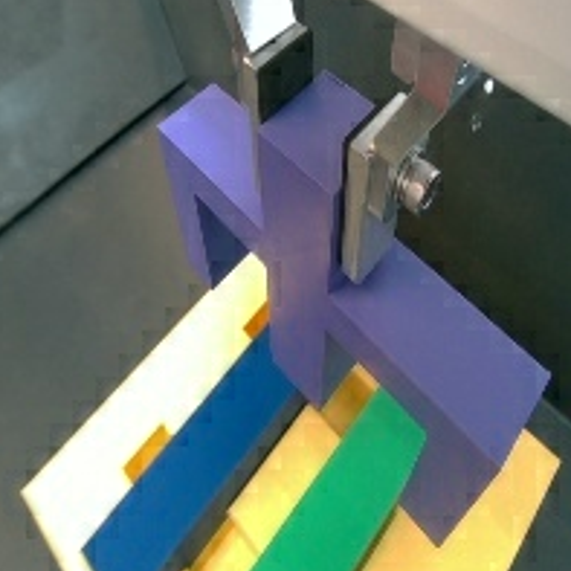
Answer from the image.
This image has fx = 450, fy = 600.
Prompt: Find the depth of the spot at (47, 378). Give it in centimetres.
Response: 37.0 cm.

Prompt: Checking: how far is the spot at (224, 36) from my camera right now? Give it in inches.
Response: 17.2 in.

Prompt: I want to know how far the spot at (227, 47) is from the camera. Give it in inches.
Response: 17.4 in.

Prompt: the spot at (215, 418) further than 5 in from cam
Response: Yes.

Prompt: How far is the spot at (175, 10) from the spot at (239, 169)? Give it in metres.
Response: 0.379 m.

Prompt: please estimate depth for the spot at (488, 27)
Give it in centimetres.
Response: 6.7 cm.

